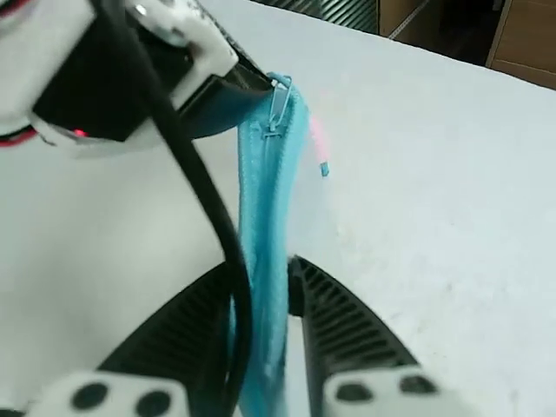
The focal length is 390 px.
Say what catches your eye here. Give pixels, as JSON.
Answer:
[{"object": "black cable", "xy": [196, 186]}]

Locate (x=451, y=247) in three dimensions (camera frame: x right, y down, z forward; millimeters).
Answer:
(138, 32, 327)

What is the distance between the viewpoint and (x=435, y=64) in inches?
18.21

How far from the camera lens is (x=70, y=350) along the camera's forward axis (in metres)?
0.33

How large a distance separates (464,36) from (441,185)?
1490 mm

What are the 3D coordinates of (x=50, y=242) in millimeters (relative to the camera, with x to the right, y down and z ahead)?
(-242, 35, 403)

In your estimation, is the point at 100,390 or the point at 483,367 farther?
the point at 483,367

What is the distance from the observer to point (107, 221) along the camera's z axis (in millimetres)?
407

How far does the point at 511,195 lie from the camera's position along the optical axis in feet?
1.14

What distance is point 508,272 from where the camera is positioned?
12.10 inches

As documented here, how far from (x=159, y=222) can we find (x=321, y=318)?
32.3 centimetres

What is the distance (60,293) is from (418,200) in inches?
13.49

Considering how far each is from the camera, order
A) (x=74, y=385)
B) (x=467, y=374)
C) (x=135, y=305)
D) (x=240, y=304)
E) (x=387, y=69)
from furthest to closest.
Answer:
(x=387, y=69) → (x=135, y=305) → (x=467, y=374) → (x=240, y=304) → (x=74, y=385)

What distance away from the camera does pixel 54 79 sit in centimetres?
11.1

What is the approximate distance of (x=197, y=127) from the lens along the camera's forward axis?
0.569 ft

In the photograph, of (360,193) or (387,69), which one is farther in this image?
(387,69)

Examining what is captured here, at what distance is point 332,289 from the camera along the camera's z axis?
0.374 feet
